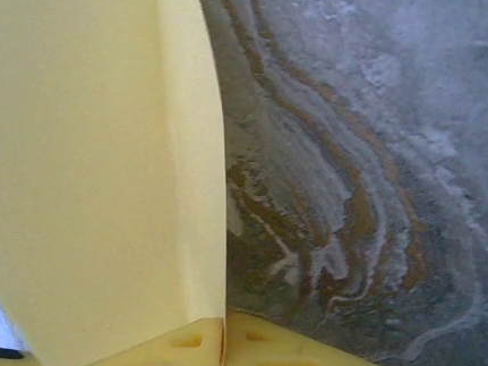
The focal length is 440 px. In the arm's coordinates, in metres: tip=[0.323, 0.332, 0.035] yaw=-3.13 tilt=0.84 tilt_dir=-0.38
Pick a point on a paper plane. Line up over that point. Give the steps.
Paper plane: at (61, 147)
Where the gripper would land: (272, 311)
Gap right in the image ≈ -0.041 m
Gap up in the image ≈ 0.039 m
Image right, in the arm's axes = (cos(yaw), sin(yaw)) = (cos(-3.13), sin(-3.13)) = (-1.000, -0.012)
Image up, in the arm's axes = (-sin(yaw), cos(yaw)) = (0.012, -1.000)
Move = gap right · image right + gap up · image up = -0.041 · (-1.000, -0.012) + 0.039 · (0.012, -1.000) = (0.041, -0.039) m
New position = tip + move = (0.323, 0.332) + (0.041, -0.039) = (0.364, 0.293) m
Length of the move = √(0.041² + (-0.039)²) = 0.057 m
Lined up to begin with (within 0.02 m)? 0.057 ≥ 0.02, so no
